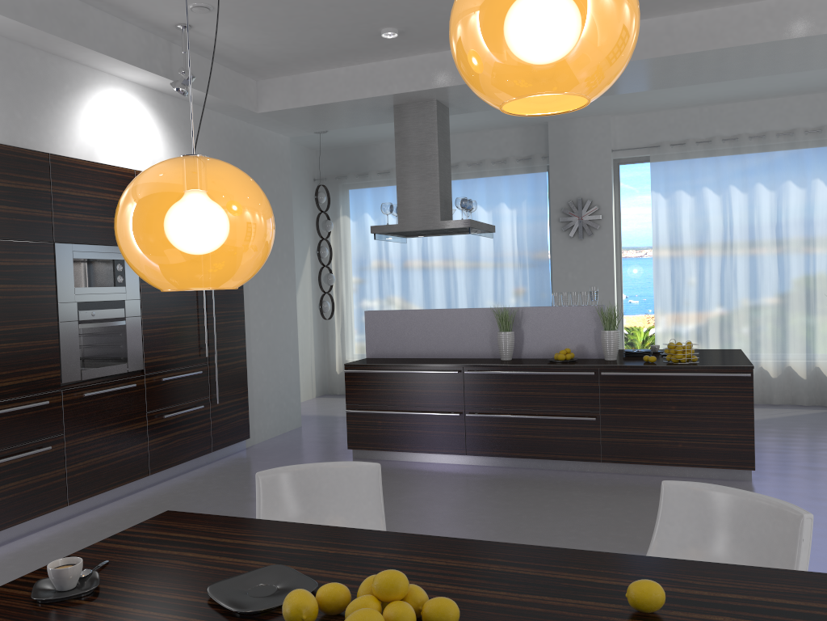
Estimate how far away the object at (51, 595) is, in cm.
180.6
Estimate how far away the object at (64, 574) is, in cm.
181.2
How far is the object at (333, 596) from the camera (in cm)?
162.5
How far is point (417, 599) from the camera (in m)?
1.563
